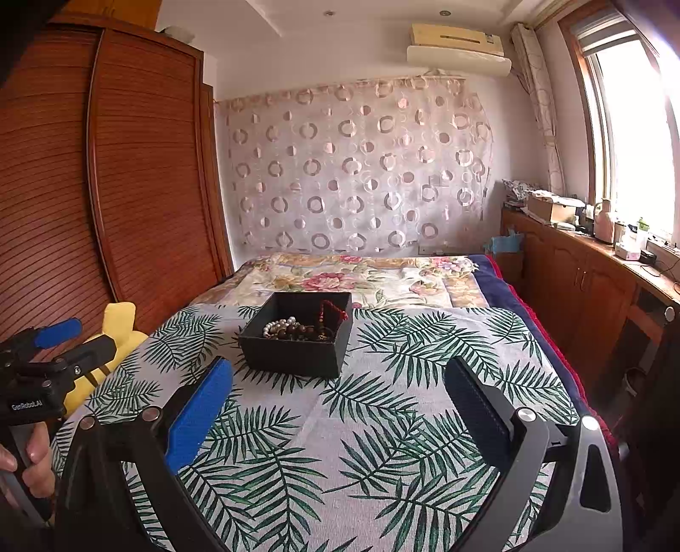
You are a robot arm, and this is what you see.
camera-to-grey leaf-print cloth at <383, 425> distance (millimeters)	239
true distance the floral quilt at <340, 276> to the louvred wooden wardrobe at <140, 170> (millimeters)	1091
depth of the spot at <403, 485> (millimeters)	173
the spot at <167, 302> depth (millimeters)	1010
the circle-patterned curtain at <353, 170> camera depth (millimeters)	1961
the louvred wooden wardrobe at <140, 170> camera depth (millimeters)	775
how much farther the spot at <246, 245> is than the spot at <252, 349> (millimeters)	2041
